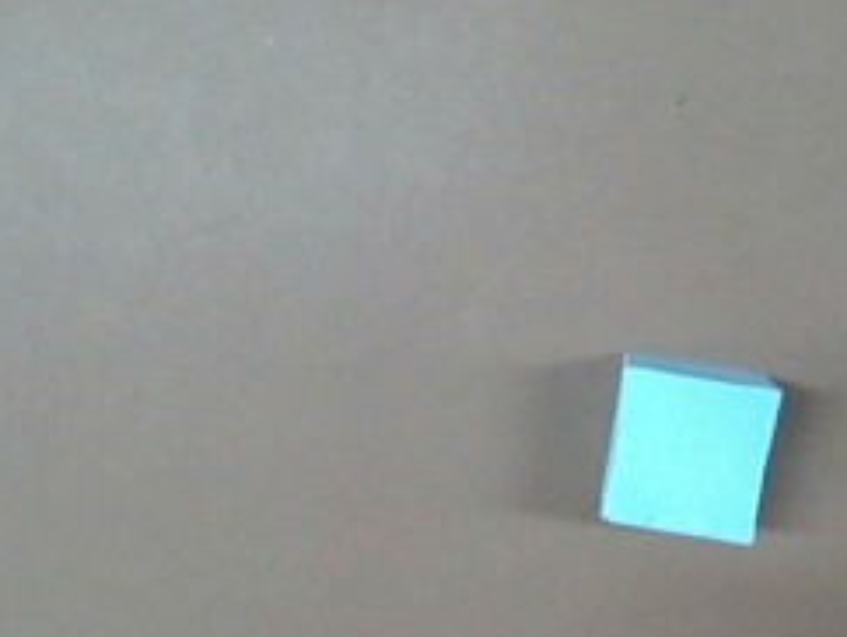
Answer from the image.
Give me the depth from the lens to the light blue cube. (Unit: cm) about 50.6cm
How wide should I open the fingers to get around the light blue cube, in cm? about 5.8cm
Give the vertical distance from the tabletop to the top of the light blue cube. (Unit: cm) about 6.1cm
